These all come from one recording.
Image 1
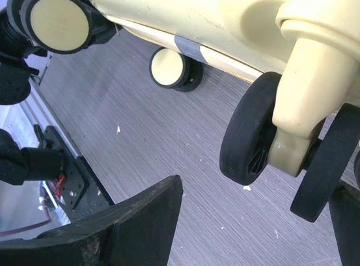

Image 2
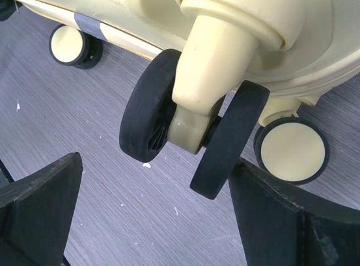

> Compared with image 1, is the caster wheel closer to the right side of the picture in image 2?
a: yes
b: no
b: no
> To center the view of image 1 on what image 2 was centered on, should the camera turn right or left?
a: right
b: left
a: right
